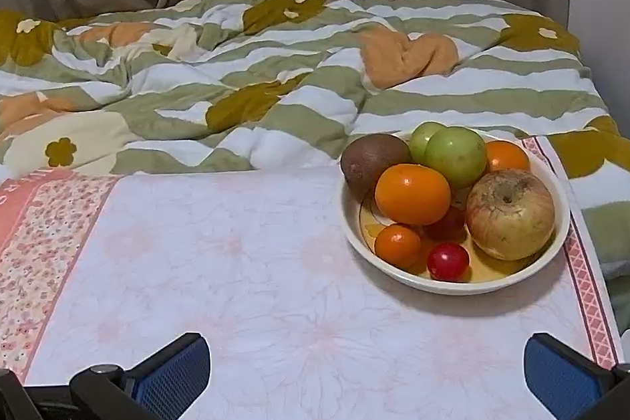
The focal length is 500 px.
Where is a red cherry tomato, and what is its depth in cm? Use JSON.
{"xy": [448, 262], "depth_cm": 37.2}
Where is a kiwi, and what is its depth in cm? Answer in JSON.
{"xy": [373, 164], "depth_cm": 41.0}
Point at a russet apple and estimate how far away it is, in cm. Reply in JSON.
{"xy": [510, 214], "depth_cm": 36.0}
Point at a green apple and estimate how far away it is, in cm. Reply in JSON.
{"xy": [455, 155], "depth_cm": 39.1}
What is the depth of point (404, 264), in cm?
37.8
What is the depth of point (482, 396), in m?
0.322
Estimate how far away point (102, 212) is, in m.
0.470
